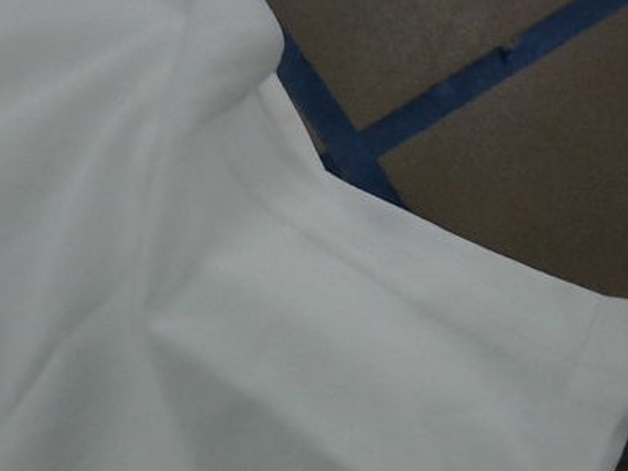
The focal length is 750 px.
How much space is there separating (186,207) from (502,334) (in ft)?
0.29

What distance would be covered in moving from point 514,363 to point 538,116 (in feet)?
0.22

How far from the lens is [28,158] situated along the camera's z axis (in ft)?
0.75

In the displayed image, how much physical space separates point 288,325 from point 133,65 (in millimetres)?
99

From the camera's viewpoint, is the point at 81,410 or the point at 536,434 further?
the point at 81,410

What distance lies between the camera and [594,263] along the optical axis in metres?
0.18

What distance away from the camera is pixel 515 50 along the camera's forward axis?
0.20 m

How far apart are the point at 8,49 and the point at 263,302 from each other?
5.10 inches

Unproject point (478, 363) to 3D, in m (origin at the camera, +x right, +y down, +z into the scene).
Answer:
(0.039, 0.030, 0.173)

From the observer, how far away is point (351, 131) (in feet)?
0.68

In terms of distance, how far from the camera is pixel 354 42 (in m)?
0.22

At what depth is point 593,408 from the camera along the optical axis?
0.16m

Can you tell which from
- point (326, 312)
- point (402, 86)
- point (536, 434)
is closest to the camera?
point (536, 434)

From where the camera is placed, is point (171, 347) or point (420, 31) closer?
point (171, 347)

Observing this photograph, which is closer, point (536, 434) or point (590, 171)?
point (536, 434)

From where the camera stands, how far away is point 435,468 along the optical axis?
0.17 metres

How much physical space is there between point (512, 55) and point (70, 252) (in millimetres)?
134

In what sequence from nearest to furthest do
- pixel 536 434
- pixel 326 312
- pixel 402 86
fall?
pixel 536 434, pixel 326 312, pixel 402 86

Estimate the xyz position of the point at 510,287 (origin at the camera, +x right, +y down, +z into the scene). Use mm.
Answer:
(48, 13, 178)

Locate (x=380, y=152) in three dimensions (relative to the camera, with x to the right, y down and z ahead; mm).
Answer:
(18, -23, 204)

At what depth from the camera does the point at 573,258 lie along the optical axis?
0.590 ft

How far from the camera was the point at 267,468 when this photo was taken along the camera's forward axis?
0.18m

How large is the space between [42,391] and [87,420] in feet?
0.05
